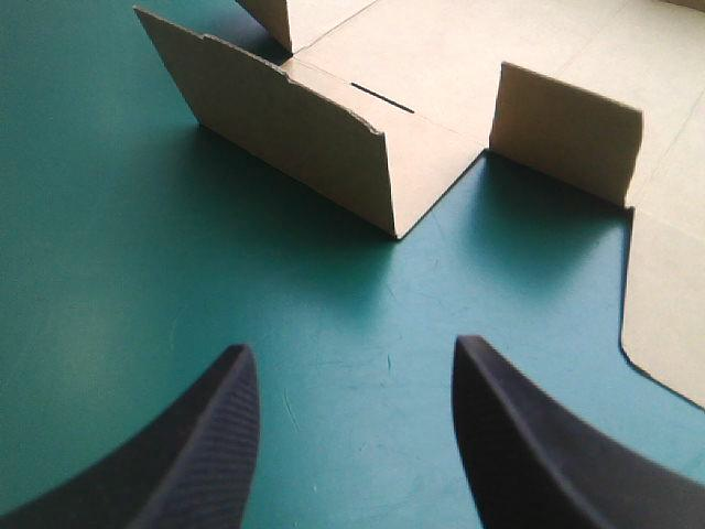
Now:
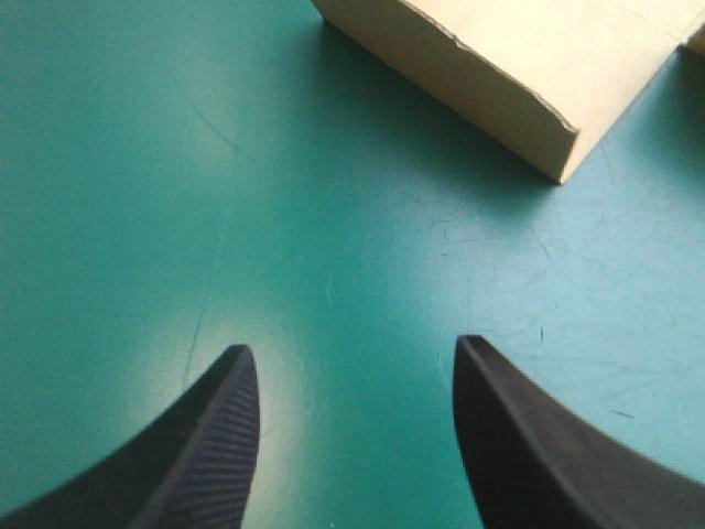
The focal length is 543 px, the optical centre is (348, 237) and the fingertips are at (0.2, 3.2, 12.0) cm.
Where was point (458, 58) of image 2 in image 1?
[293, 99]
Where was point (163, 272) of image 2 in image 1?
out of view
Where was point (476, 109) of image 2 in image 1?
[319, 169]
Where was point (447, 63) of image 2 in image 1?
[289, 114]
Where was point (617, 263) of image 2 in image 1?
[453, 298]
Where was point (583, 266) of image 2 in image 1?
[423, 301]
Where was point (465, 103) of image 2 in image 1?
[312, 167]
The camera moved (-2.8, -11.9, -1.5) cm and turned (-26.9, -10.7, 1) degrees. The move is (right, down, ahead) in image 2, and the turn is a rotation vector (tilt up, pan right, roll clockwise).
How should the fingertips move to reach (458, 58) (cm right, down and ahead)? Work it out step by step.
Match in image 1: (293, 99)
Lens distortion: small
Corrected for the turn = (293, 99) rotated by (26.9, 10.7, -1) degrees = (390, -237)
Disparity in y = -237 - 58 = -295 px
Pixels from centre = -237 - 237 = -474 px
Depth = (focal length * move down - pixels from centre * move ahead) / disparity = (543 * (-11.9) - (-474) * (-1.5)) / (-295) = (-6461.7 - 711) / (-295) = -7172.7 / (-295) = 24.3 cm
Right of the camera = (x - centre x) * depth / focal length = (458 - 348) * 24.3 / 543 = 4.9 cm
Down from the camera = (y - centre y) * depth / focal length = (58 - 237) * 24.3 / 543 = -8.0 cm
Offset = (right, down, depth) - fingertips = (4.9, -8.0, 24.3) - (0.2, 3.2, 12.0) = (4.7, -11.2, 12.3) cm
Between the fingers? no
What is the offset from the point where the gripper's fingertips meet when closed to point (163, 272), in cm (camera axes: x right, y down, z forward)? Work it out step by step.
Match in image 1: out of view, so can't triangulate
Depth ~ 32.7 cm
Right of the camera = (x - centre x) * depth / focal length = (163 - 348) * 32.7 / 543 = -11.1 cm
Down from the camera = (y - centre y) * depth / focal length = (272 - 237) * 32.7 / 543 = 2.1 cm
Offset = (right, down, depth) - fingertips = (-11.1, 2.1, 32.7) - (0.2, 3.2, 12.0) = (-11.3, -1.1, 20.7) cm
Between the fingers? no
